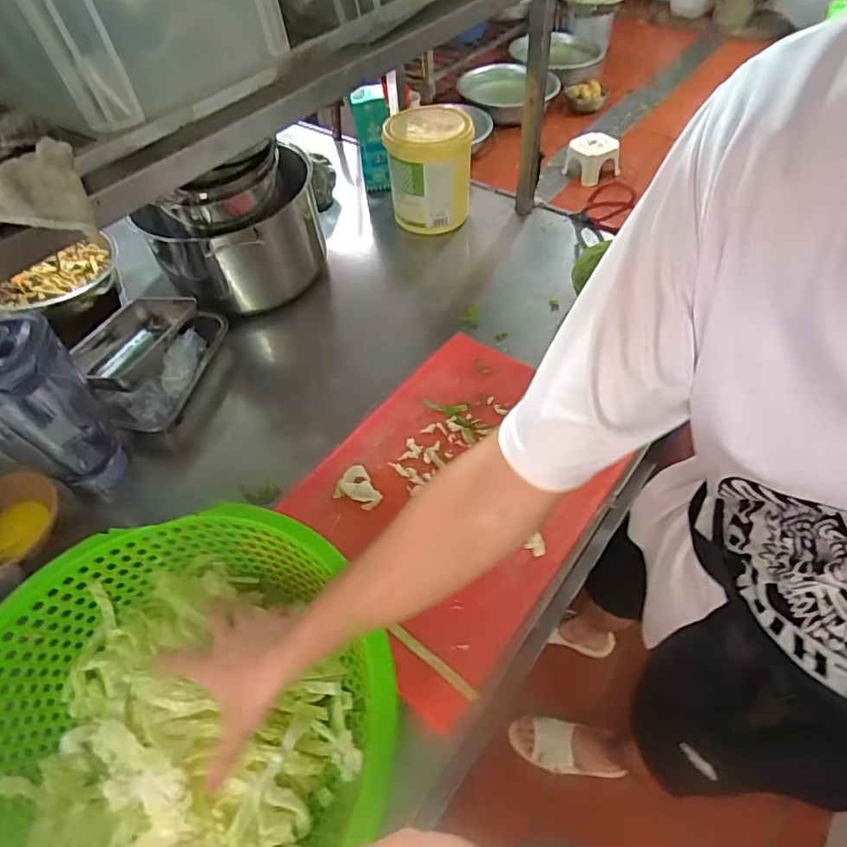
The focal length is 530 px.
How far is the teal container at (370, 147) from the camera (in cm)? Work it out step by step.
Endpoints: (365, 85), (385, 194)
Real size ~ 26.7 cm
Apparent size = sqrt((385 - 365)**2 + (194 - 85)**2) = 111 px
Depth = focal length * real size / apparent size = 530 * 26.7 / 111 = 127.5 cm
